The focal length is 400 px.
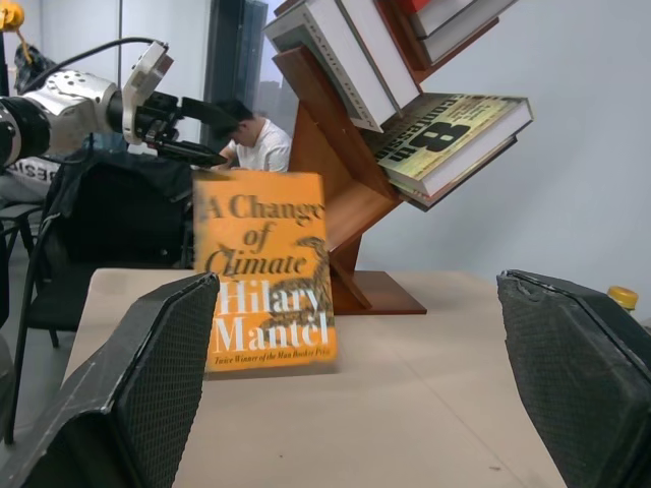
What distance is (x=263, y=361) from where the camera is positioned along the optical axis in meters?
0.437

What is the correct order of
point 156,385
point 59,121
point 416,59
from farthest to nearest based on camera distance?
point 416,59 > point 59,121 > point 156,385

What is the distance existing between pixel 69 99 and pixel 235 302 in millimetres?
282

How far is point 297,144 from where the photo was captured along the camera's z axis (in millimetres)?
669

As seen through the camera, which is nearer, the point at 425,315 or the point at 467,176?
the point at 467,176

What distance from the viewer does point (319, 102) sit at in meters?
0.562

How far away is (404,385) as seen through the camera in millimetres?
466

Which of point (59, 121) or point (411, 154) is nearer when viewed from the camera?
point (59, 121)

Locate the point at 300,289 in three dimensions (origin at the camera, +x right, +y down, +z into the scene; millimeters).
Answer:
(-22, 54, 470)

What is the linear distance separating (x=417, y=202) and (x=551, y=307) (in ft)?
1.588

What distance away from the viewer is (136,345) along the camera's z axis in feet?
0.214

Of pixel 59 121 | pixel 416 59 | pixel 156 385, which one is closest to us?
pixel 156 385

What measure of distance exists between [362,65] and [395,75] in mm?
39

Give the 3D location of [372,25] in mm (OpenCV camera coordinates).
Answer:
(58, -235, 429)

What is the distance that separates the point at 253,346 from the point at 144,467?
39.1 cm

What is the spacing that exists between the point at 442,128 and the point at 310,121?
0.746 feet

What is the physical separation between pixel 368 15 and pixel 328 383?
407mm

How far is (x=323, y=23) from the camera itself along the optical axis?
41.9 centimetres

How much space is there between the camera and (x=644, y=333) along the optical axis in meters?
0.065

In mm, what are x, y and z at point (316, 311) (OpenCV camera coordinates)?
(-3, 80, 465)

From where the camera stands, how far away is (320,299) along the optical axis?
1.545 feet

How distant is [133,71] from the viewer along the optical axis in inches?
16.86

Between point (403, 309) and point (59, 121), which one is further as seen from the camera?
point (403, 309)
